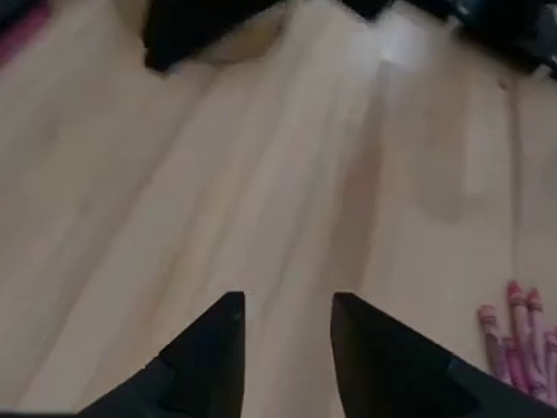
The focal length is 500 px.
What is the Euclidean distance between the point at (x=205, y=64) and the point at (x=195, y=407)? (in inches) roughly 13.7 inches
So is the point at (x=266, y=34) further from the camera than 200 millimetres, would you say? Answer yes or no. yes
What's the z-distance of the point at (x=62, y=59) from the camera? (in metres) Estimated at 0.329 metres.
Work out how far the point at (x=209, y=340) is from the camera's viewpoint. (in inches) It's roughly 3.1 inches from the lens.
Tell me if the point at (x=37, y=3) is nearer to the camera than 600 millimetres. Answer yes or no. yes
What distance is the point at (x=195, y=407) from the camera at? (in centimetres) The camera is 5.8 centimetres from the point at (x=195, y=407).
